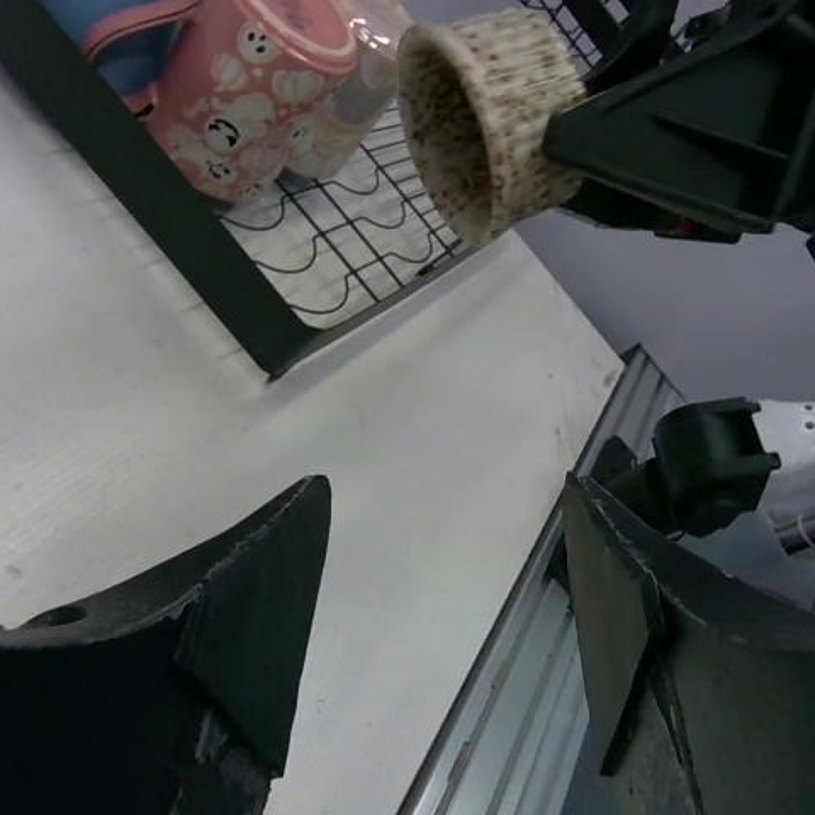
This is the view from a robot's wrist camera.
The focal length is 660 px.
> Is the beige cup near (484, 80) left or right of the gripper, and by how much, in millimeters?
11 right
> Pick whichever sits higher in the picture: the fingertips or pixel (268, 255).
Pixel (268, 255)
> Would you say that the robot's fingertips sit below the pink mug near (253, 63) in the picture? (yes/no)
Yes
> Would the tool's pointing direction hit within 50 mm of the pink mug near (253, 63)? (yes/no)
No
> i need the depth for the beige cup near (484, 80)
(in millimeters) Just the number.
190
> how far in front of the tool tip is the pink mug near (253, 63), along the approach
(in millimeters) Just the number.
293
